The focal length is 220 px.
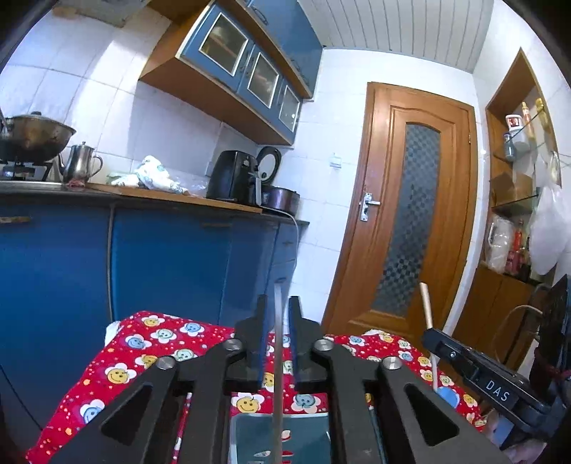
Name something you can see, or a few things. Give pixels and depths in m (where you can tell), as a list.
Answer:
- red smiley tablecloth [136,353]: 0.222 m
- grey-green container [246,435]
- thin metal utensil handle [277,357]

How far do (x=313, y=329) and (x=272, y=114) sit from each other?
1.34 m

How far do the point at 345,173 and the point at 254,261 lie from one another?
2.831 feet

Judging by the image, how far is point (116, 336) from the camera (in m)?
0.24

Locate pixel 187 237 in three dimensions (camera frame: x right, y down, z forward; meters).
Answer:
(-0.271, -0.020, 0.605)

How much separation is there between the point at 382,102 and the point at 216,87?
112.1 centimetres

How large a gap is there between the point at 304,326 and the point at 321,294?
1442 mm

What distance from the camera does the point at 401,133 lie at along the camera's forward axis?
116.5 centimetres

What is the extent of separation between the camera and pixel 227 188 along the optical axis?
103.6 centimetres

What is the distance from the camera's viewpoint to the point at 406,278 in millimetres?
1228

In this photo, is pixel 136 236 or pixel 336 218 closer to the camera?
pixel 136 236

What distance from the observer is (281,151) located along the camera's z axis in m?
1.55

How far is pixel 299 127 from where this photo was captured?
4.876 feet

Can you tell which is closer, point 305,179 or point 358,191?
point 358,191

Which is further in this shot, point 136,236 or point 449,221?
point 449,221

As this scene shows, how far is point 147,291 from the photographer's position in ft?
1.65

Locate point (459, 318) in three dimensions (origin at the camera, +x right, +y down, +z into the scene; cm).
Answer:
(111.9, 46.2, 98.8)

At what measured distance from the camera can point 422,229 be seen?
117.5 cm
